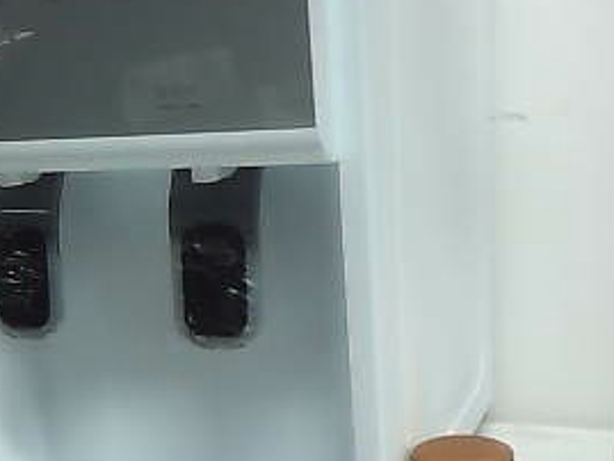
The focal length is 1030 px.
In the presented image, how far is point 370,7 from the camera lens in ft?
1.386

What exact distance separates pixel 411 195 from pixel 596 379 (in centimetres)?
24.7

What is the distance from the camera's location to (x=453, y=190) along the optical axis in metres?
0.546

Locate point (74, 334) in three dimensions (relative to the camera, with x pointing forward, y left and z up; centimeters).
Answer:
(53.8, 12.3, -5.4)

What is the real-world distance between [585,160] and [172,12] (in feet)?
1.009

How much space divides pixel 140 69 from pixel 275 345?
0.152m

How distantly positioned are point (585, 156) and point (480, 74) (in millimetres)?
87

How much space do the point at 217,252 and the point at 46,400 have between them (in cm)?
17.8

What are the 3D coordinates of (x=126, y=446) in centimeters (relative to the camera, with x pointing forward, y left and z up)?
(55.2, 9.8, -11.7)

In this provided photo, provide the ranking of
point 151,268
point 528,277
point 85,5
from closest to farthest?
point 85,5 < point 151,268 < point 528,277

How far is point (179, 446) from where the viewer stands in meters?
0.540

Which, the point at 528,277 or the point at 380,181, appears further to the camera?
the point at 528,277

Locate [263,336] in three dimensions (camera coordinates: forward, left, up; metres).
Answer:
(0.500, 0.021, -0.051)

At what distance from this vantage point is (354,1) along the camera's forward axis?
1.342ft

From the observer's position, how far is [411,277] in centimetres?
48.1

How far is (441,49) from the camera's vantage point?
521 mm

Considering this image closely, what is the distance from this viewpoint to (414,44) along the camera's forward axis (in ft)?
1.560

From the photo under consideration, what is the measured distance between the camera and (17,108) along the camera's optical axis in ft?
1.478

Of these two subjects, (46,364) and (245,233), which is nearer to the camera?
(245,233)

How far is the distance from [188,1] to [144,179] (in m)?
0.101

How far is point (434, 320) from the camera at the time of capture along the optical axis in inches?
20.36

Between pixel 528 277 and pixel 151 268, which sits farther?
pixel 528 277

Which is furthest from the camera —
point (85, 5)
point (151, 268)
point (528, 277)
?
point (528, 277)
